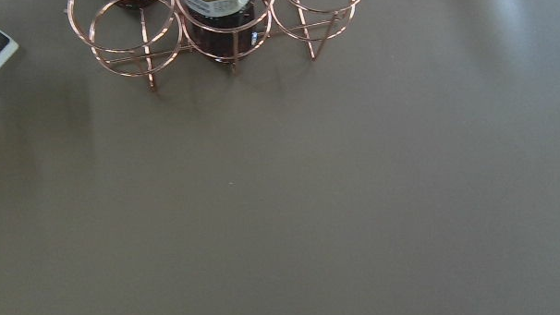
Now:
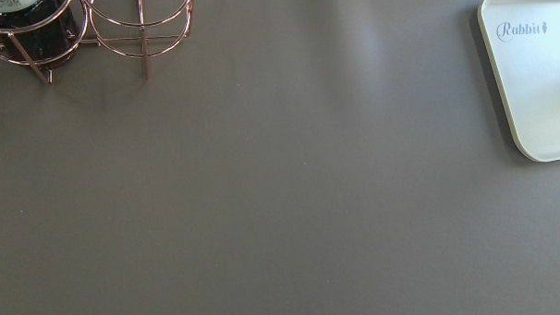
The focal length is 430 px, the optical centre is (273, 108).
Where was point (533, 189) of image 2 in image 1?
out of view
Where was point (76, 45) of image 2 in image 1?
[265, 37]
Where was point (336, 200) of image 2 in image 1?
[502, 149]
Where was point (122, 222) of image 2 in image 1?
[323, 183]
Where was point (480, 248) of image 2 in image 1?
out of view
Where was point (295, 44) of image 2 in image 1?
[440, 12]
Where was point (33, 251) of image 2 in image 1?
[259, 212]
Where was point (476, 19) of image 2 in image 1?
out of view
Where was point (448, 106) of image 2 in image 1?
out of view
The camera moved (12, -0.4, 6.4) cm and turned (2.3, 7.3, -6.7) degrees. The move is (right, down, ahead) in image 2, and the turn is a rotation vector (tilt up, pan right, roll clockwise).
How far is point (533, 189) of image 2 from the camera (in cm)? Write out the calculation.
Match in image 1: out of view, so can't triangulate
Estimated depth: about 50.8 cm
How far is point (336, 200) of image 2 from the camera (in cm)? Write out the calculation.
Match in image 1: (502, 149)
Lens distortion: small
Corrected for the turn = (502, 149) rotated by (-2.3, -7.3, 6.7) degrees = (430, 186)
Parallax in x = 430 - 336 = 94 px
Pixels from centre = 430 - 273 = 157 px
Depth = (focal length * move right - pixels from centre * move ahead) / parallax = (430 * 12 - 157 * 6.4) / 94 = (5160 - 1004.8) / 94 = 4155.2 / 94 = 44.2 cm
